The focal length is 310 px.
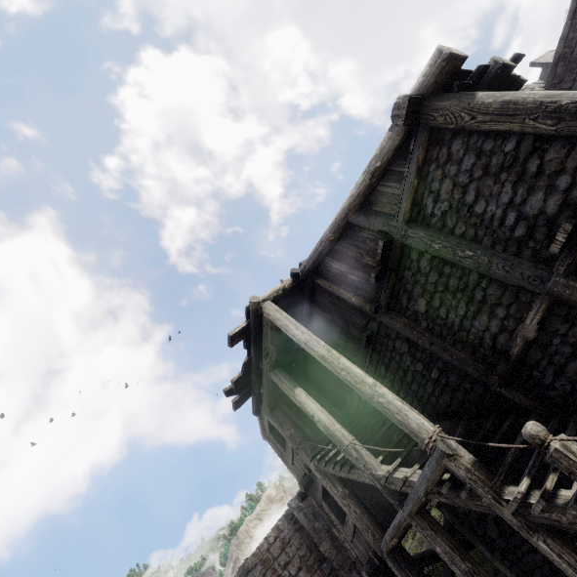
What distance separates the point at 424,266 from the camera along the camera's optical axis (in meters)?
6.89

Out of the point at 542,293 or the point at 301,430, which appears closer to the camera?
the point at 542,293

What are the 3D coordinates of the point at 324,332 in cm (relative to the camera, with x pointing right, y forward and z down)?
(124, 1055, 147)

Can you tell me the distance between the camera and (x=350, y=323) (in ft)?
31.0

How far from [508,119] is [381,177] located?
2.56 meters

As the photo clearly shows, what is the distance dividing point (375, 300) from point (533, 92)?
5.15 meters

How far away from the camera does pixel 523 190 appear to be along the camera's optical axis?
197 inches

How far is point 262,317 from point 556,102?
7705 millimetres

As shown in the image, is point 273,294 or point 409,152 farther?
point 273,294

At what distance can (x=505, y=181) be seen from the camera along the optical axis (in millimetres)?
5138

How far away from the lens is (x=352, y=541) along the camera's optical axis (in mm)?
9632

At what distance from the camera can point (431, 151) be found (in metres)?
5.92

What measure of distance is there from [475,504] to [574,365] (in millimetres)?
2842

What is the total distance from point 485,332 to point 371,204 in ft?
12.0

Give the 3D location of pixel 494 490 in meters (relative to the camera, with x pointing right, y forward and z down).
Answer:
(3.08, 4.74, 3.00)

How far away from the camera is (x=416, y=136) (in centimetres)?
596

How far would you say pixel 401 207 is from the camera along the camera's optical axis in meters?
6.69

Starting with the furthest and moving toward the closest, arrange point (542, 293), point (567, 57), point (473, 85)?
point (567, 57) → point (473, 85) → point (542, 293)

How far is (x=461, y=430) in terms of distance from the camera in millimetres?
6767

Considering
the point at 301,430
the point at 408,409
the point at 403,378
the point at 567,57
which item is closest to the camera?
the point at 408,409

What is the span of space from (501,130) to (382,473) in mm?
7088

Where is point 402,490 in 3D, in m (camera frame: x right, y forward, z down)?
(2.39, 6.61, 4.19)

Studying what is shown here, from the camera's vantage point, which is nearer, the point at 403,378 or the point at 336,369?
the point at 336,369
